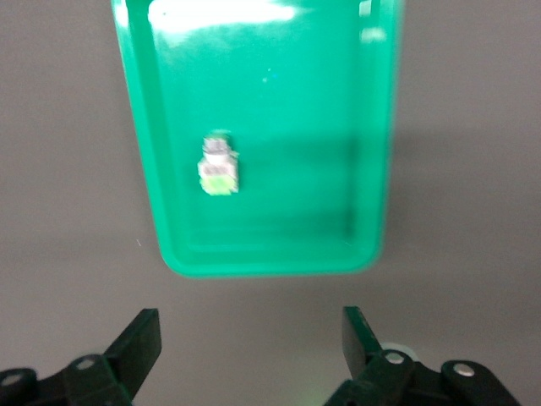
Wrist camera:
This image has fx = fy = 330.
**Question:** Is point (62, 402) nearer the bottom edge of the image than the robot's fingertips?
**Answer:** yes

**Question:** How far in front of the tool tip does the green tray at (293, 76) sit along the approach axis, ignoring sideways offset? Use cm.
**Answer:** 19.6

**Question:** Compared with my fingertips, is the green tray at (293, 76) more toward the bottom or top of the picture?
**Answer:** top

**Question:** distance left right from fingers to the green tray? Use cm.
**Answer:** right 3.2

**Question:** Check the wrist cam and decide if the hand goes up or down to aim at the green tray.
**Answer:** up

